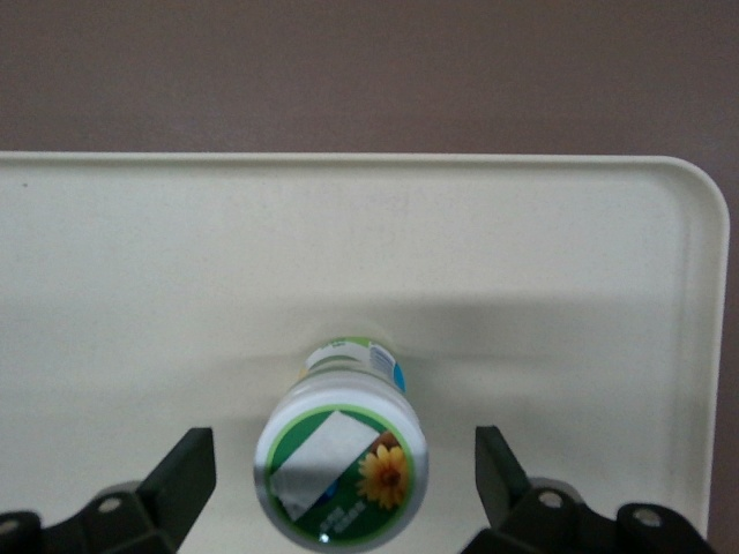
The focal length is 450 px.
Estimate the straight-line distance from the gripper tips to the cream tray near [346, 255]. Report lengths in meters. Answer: 0.087
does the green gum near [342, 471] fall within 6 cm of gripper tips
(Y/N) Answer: Y
